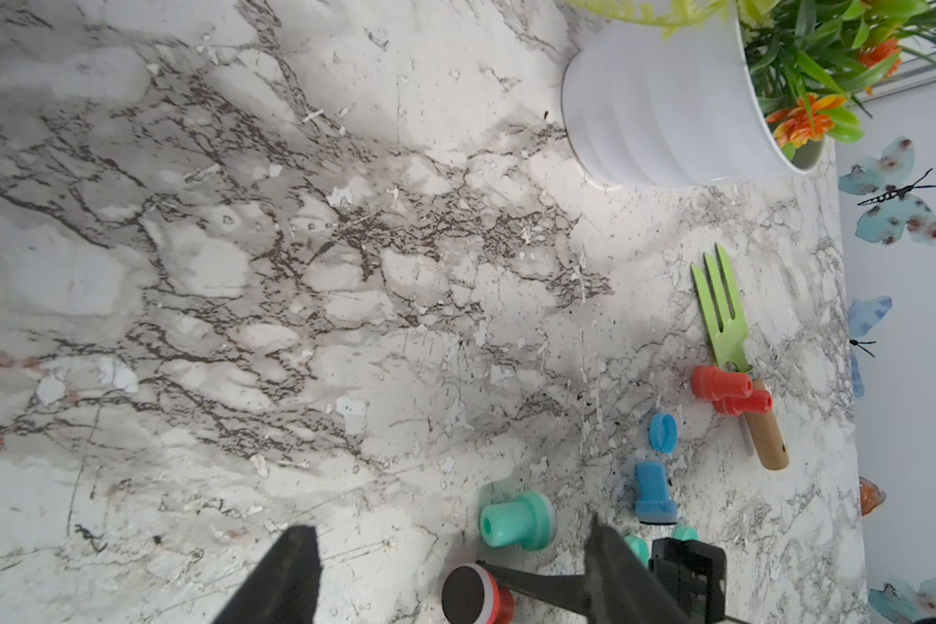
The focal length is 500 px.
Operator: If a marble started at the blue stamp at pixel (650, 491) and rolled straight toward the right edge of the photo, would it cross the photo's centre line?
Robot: No
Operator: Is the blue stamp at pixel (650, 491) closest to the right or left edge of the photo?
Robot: Right
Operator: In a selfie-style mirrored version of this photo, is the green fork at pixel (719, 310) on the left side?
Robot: Yes
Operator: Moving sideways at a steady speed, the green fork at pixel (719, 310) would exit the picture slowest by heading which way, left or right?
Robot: Left
